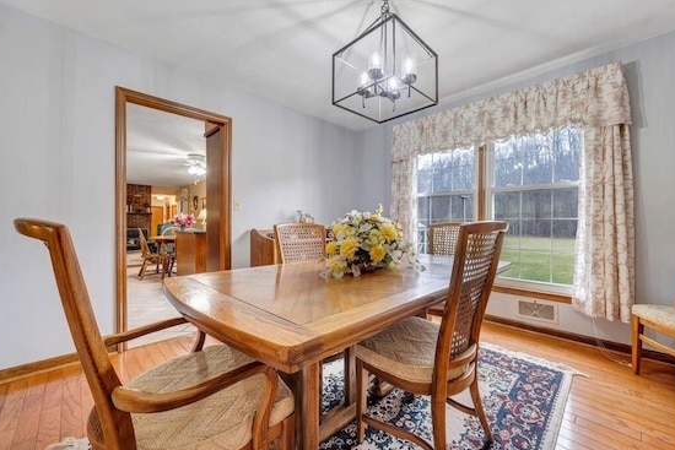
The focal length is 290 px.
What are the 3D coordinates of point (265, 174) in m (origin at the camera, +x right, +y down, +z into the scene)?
(-0.81, -0.58, 3.44)

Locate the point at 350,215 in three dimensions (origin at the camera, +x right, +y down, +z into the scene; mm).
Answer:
(80, -55, 1625)

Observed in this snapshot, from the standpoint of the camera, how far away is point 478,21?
1978mm

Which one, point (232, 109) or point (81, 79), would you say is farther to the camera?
point (232, 109)

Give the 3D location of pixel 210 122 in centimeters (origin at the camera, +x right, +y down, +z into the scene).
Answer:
(-126, -104, 302)

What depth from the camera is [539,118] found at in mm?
2549

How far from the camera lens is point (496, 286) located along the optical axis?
2.93m

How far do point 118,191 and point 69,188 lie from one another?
0.28 metres

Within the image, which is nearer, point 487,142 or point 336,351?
point 336,351

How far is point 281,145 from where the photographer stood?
3.58 metres

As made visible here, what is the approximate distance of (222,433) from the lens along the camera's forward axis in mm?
829

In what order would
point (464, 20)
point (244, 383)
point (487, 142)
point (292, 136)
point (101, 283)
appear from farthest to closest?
1. point (292, 136)
2. point (487, 142)
3. point (101, 283)
4. point (464, 20)
5. point (244, 383)

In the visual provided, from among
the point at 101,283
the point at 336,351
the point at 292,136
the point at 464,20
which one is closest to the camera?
the point at 336,351

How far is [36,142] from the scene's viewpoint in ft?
7.05

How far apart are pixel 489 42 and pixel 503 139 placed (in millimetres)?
935

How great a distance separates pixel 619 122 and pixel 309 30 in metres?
2.44

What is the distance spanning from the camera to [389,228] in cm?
158

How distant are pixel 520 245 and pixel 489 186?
0.68m

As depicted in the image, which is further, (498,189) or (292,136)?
(292,136)

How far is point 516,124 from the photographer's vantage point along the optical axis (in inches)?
106

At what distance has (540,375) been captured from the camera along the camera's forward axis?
193 centimetres

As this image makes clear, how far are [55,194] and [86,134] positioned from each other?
0.50m

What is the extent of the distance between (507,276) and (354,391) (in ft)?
7.30
